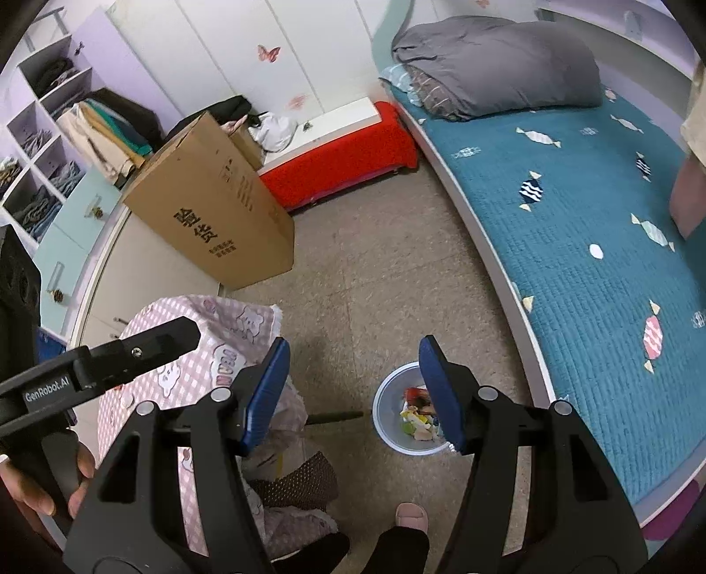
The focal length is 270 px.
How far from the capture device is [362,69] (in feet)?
3.934

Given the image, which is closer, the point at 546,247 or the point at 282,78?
the point at 546,247

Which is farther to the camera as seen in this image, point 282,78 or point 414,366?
point 282,78

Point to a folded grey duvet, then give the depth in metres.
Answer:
[498,61], 0.649 metres

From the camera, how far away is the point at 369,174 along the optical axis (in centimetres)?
139.8

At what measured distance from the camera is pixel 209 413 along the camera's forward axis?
2.47 inches

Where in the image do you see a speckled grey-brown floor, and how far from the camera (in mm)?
(379,274), 1175 mm

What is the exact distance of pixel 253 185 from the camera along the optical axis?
1.188 m

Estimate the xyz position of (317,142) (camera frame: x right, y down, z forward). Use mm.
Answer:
(-193, -645, 1239)

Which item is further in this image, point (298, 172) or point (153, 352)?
point (298, 172)

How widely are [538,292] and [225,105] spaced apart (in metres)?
1.524

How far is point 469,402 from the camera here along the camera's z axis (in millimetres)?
73

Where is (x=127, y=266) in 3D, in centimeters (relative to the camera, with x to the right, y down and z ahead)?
(-95.2, -2.4, 83.7)

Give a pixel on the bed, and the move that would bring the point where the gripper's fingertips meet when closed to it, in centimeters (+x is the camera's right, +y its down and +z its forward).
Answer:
[573,230], offset (53.4, -14.0, 37.6)

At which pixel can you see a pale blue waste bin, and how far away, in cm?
[388, 436], 59.9 cm

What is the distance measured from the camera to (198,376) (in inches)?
13.01

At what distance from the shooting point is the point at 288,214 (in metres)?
1.600

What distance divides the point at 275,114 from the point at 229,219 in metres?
0.754

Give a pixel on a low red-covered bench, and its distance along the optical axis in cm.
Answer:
(344,159), 129.1 cm

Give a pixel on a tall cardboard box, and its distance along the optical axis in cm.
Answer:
(212,217), 103.0 cm

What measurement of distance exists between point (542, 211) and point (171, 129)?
180.5 cm

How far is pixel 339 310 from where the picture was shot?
45.25 inches

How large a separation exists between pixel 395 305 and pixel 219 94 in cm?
147.4
